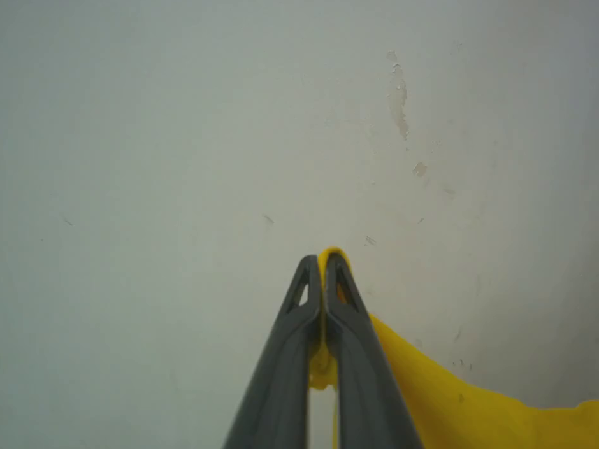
[INFO] point (274, 375) depth from viewpoint: 65 millimetres
[INFO] sensor-to-point (459, 360) distance: 439 millimetres
[INFO] distance camera to point (598, 220): 393 millimetres
[INFO] distance from camera to point (538, 162): 369 millimetres
[INFO] Euclidean distance point (274, 375) to point (442, 290): 402 millimetres
[INFO] point (459, 360) to point (598, 220) straight line: 279 millimetres
[INFO] point (573, 113) camera range: 349 millimetres
[INFO] straight-line distance point (573, 113) to point (450, 336): 333 millimetres
